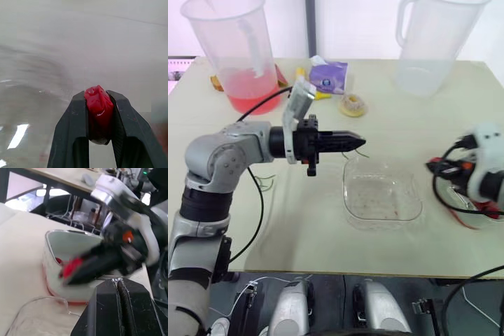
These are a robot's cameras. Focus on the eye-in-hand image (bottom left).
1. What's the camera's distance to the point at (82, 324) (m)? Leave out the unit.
0.065
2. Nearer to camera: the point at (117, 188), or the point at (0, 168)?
point at (117, 188)
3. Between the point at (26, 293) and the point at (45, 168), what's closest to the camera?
point at (26, 293)
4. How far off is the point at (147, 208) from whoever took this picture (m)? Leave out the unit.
0.244
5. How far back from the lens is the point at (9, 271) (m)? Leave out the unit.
0.403
